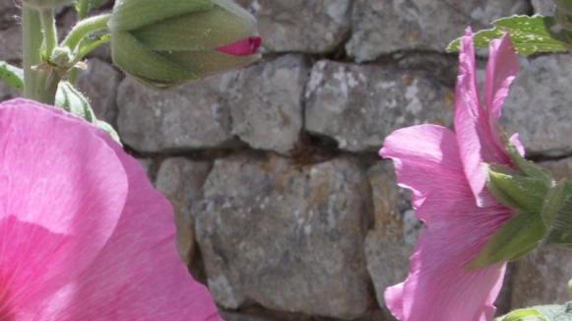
the flower bud at <179, 28> distance to camera - 34 centimeters
